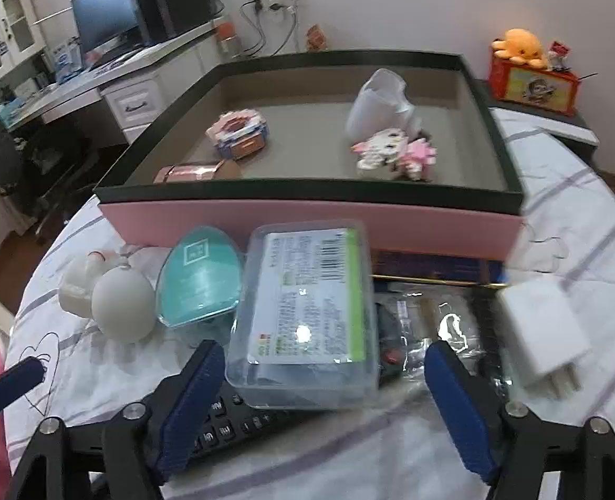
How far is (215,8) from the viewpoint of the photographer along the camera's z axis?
109.9 cm

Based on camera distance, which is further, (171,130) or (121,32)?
(121,32)

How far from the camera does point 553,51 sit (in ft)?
2.680

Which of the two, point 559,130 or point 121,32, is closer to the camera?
point 559,130

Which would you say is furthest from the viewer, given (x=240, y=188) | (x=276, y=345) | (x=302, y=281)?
(x=240, y=188)

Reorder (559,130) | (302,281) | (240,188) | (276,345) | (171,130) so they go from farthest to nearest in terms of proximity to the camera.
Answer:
(559,130)
(171,130)
(240,188)
(302,281)
(276,345)

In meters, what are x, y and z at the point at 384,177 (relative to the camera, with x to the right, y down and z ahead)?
(0.053, -0.051, 0.218)

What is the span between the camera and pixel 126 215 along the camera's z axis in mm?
212

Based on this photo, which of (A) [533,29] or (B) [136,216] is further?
(A) [533,29]

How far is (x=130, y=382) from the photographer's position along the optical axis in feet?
0.527

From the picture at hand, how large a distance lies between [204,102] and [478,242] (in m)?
0.313

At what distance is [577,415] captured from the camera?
0.104m

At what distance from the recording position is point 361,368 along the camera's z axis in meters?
0.110

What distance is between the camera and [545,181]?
20.8 centimetres

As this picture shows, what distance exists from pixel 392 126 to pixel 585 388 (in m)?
0.220

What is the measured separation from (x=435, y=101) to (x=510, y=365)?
28.5cm

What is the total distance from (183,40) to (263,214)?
46.00 inches

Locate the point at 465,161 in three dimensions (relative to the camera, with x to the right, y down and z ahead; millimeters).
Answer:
(127, -73, 234)

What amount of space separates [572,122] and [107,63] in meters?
1.897

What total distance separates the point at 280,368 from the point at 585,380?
6.26 inches

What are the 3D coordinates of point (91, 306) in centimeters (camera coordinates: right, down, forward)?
(-13.5, 3.4, 16.7)

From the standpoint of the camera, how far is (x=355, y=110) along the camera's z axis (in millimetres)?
236

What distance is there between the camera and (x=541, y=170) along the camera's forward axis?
0.714 feet
